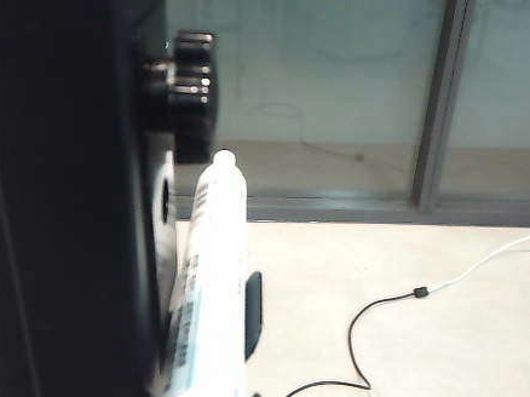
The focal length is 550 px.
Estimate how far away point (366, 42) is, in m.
1.524
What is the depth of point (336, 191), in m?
1.754
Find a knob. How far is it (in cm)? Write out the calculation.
Location: (179, 84)
Endpoints: (143, 96), (217, 96)
Apparent size = 217 - 143 = 74 px
Actual size ≈ 1.2 cm
Distance = focal length × actual size / apparent size = 550 × 1.2 / 74 = 8.9 cm
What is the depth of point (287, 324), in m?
1.380
